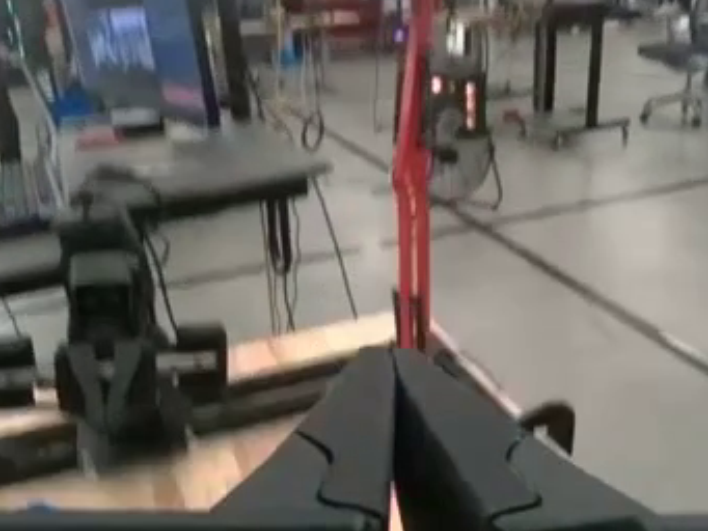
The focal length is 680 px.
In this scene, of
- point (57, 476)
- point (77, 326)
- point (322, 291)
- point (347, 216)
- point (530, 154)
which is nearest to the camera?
point (77, 326)

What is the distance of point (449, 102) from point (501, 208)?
1.066 m

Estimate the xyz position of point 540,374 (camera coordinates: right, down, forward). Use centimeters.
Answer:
(66.8, 39.1, 245.2)

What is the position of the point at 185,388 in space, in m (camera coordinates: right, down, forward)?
(-0.145, 0.106, 0.577)

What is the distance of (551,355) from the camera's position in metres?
2.560

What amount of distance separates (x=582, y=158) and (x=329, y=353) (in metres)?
4.217

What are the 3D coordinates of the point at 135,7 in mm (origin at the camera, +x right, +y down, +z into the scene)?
(-339, -401, 1028)

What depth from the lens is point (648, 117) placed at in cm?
538.5

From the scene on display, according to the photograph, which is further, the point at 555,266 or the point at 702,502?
the point at 555,266

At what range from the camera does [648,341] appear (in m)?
2.614

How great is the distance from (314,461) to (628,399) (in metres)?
2.458

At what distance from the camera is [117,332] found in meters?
0.528

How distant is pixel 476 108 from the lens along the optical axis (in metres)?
4.780

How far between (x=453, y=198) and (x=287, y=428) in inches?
134.32

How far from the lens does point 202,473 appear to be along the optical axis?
0.689m

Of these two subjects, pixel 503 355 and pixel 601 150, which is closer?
pixel 503 355

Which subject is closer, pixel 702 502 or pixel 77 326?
pixel 77 326

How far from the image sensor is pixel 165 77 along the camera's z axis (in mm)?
1039

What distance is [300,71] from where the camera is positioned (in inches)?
192.73

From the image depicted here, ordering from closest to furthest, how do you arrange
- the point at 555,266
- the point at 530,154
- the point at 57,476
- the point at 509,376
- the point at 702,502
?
the point at 57,476, the point at 702,502, the point at 509,376, the point at 555,266, the point at 530,154

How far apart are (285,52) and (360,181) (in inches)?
47.81

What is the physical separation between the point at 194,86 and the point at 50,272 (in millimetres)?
375

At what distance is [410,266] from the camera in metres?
0.648
